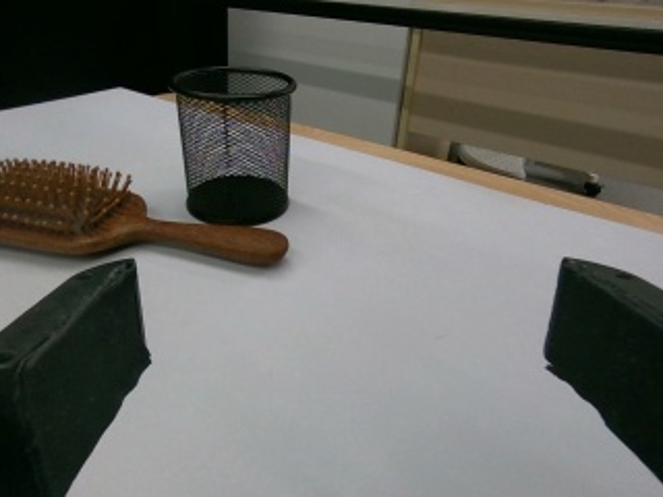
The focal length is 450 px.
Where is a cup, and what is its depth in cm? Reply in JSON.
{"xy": [231, 98], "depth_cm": 28.6}
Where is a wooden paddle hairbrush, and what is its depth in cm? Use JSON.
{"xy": [59, 208], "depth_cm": 29.0}
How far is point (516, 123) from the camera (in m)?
1.335
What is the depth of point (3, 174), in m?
0.317
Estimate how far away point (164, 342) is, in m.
0.232
